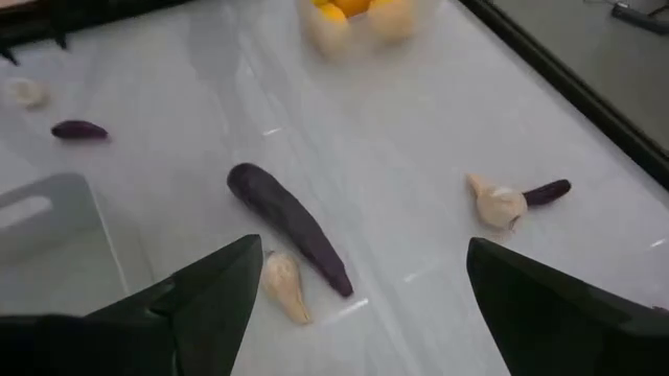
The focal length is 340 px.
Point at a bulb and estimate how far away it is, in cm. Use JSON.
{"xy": [284, 285], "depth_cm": 28.3}
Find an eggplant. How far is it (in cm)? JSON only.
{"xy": [287, 225], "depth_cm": 31.0}
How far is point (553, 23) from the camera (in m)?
1.794
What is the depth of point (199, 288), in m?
0.069
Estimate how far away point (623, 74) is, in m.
1.609
